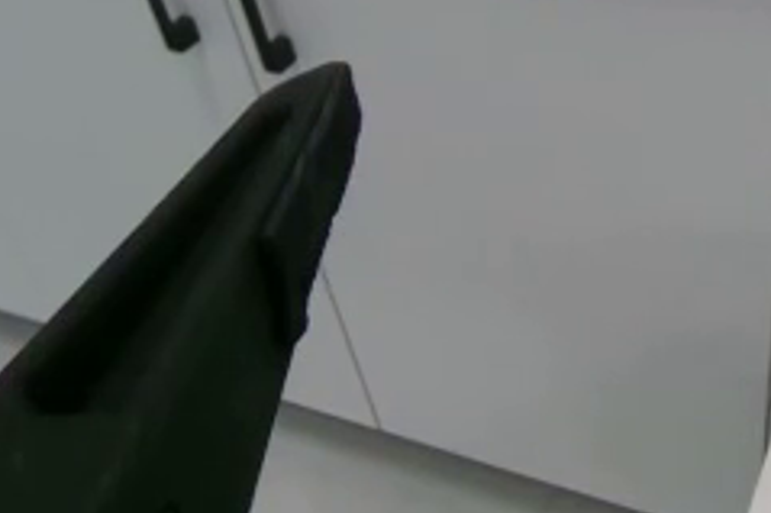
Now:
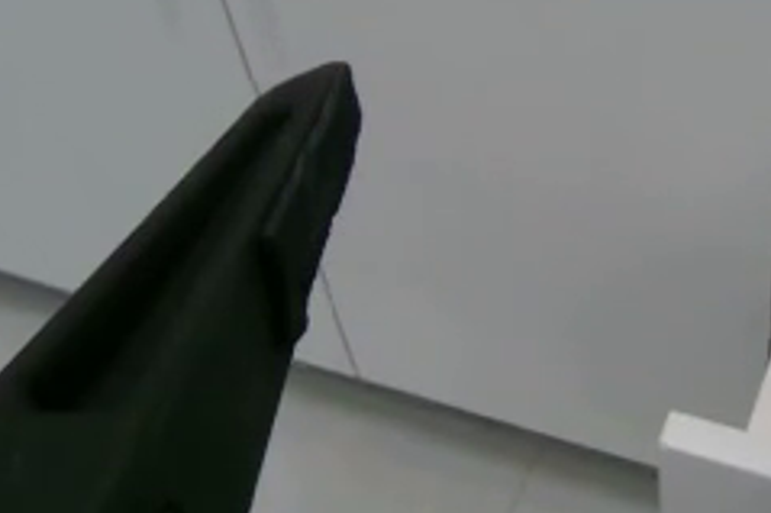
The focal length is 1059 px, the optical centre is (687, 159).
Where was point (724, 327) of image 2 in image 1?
[722, 400]
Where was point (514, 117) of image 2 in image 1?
[530, 216]
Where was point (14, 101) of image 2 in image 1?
[60, 179]
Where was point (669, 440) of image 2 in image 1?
out of view
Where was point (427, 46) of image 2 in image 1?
[451, 153]
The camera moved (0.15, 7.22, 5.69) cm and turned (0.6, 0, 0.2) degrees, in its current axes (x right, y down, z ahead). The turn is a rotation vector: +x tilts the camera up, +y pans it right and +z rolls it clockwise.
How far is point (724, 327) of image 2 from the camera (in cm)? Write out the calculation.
Same point in image 1: (722, 400)
Lens distortion: small
With the camera's turn undone = (722, 400) rotated by (-0.6, 0, -0.2) degrees = (723, 412)
Parallax in y = 412 - 327 = 85 px
Pixels from centre = 412 - 159 = 253 px
Depth = (focal length * move down - pixels from centre * move ahead) / parallax = (1059 * 7.22 - 253 * 5.69) / 85 = (7645.98 - 1439.57) / 85 = 6206.41 / 85 = 73.0 cm
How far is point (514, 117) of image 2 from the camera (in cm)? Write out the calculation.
Same point in image 1: (530, 216)
Lens distortion: small
With the camera's turn undone = (530, 216) rotated by (-0.6, 0, -0.2) degrees = (530, 228)
Parallax in y = 228 - 117 = 111 px
Pixels from centre = 228 - 159 = 69 px
Depth = (focal length * move down - pixels from centre * move ahead) / parallax = (1059 * 7.22 - 69 * 5.69) / 111 = (7645.98 - 392.61) / 111 = 7253.37 / 111 = 65.3 cm
